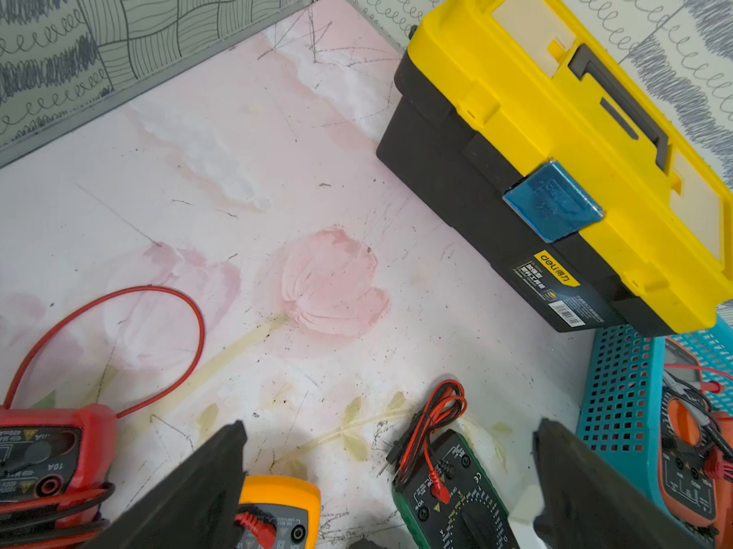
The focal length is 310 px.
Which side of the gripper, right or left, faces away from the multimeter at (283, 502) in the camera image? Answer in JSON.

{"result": "right"}

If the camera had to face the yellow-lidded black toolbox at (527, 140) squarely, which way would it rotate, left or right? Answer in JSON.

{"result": "right"}

